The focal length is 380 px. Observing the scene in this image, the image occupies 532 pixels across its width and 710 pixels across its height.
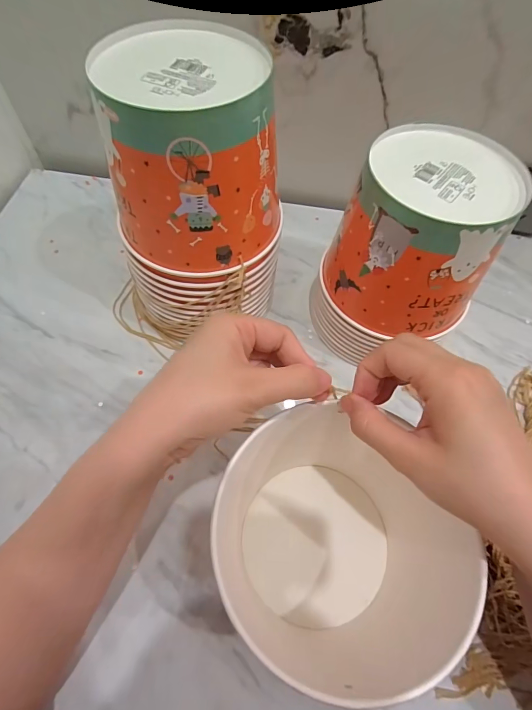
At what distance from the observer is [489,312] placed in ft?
1.587

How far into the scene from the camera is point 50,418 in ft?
1.286

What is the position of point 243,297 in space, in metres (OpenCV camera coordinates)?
(-0.023, -0.059, 0.386)

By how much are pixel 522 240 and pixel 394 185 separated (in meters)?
0.380

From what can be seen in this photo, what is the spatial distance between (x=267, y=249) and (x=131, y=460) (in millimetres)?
238

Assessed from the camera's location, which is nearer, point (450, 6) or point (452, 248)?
point (452, 248)

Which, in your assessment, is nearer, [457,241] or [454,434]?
[454,434]

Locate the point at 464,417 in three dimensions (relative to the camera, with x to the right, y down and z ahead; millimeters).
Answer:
(103, 32, 197)

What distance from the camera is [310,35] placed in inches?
15.95

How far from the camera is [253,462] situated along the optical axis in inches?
11.26

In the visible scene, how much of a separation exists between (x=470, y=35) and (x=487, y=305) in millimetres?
290

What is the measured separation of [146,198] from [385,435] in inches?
9.56

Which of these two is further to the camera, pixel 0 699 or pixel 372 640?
pixel 372 640

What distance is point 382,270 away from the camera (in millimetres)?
330

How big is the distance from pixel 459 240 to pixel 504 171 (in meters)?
0.092

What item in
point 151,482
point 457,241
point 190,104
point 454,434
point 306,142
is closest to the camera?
point 454,434

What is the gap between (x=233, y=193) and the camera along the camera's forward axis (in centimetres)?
29.4

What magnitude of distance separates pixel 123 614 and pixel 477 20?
63.6 cm

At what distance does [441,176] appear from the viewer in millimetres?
316

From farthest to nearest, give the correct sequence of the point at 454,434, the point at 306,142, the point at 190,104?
the point at 306,142 → the point at 190,104 → the point at 454,434

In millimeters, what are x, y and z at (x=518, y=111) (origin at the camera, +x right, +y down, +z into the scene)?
(287, -277, 432)

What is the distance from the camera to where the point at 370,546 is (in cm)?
34.3

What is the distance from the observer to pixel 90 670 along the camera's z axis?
0.970 feet
